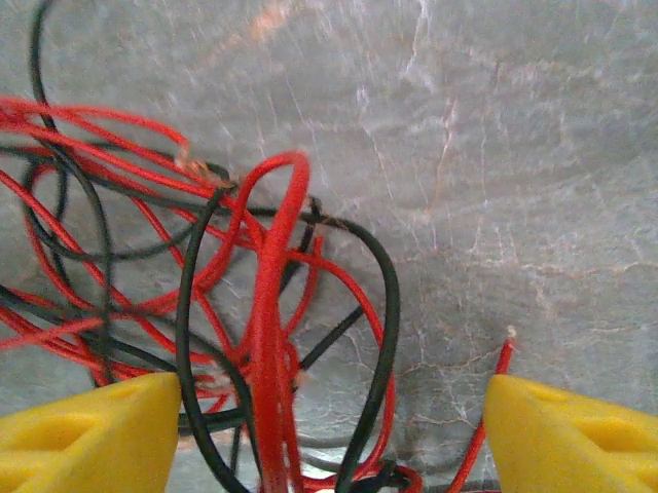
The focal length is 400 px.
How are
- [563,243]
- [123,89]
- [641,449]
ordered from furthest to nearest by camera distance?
[123,89] > [563,243] > [641,449]

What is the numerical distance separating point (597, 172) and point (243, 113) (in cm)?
13.3

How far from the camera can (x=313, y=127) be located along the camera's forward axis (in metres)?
0.157

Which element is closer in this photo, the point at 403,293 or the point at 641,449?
the point at 641,449

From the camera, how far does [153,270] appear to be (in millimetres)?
171

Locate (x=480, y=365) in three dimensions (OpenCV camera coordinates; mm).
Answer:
(52, 43, 140)

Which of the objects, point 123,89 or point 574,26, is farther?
point 123,89

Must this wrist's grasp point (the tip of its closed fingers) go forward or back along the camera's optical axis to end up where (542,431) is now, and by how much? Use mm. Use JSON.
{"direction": "back", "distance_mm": 26}

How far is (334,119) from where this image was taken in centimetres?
15.5

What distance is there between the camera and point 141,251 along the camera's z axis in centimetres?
17.2

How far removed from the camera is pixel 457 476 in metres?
0.140

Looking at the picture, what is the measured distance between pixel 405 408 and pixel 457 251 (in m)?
0.060

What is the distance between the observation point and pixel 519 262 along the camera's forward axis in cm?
13.9

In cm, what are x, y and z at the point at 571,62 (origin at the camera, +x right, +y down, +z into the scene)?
(8.2, -6.2, 13.7)

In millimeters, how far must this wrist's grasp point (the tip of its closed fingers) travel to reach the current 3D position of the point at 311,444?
73

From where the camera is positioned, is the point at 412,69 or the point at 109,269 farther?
the point at 109,269

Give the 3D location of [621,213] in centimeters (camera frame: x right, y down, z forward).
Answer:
(9.6, -1.0, 13.2)

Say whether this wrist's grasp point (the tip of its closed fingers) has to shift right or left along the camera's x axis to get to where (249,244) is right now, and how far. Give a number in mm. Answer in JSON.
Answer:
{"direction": "left", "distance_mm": 33}

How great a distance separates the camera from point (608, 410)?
0.238 ft

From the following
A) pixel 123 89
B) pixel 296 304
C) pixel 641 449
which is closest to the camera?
pixel 641 449

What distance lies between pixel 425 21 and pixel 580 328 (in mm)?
123

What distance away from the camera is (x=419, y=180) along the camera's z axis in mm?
147

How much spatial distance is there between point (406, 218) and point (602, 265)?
0.220 ft

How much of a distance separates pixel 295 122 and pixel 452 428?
0.421 feet

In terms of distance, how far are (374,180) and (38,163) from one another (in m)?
0.153

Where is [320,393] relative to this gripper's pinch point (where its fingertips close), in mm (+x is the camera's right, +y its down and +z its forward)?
(-5, 22, 59)

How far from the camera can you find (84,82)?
183 mm
